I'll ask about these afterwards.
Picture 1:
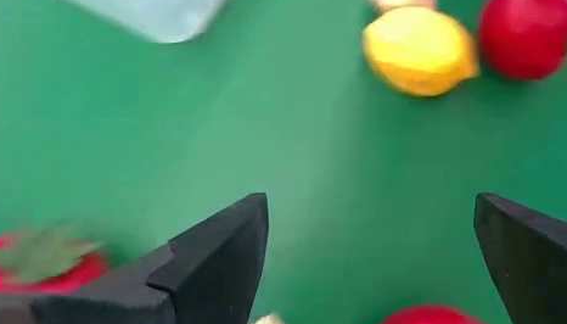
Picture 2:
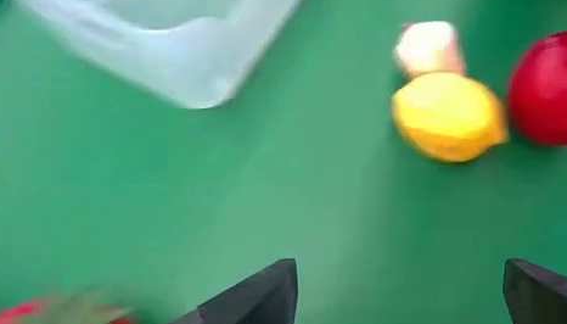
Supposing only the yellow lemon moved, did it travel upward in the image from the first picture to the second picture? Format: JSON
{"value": "no"}
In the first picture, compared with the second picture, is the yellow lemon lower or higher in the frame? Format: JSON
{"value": "higher"}
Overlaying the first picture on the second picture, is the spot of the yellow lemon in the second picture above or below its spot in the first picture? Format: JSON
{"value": "below"}
